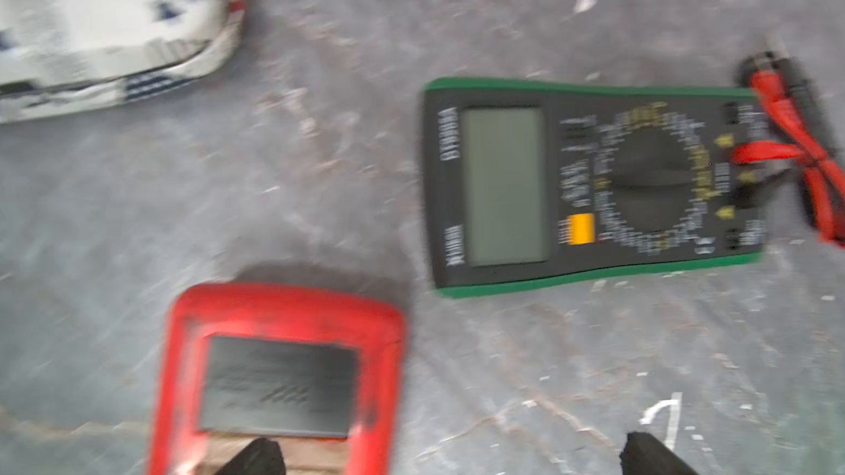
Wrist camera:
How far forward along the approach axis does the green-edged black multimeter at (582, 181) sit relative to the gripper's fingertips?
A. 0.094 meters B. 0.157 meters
A
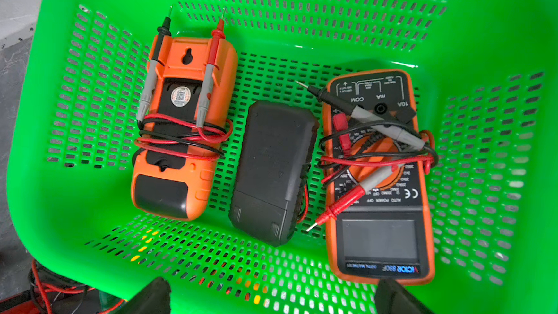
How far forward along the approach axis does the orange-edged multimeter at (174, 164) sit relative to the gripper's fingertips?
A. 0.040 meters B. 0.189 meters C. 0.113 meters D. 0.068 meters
C
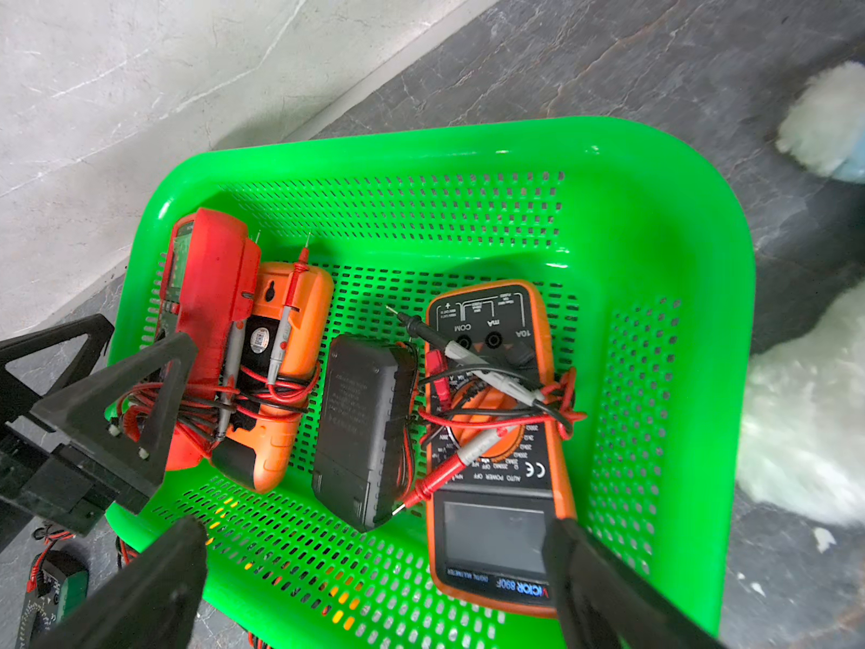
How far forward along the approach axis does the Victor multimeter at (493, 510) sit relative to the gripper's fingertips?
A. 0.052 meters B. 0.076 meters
B
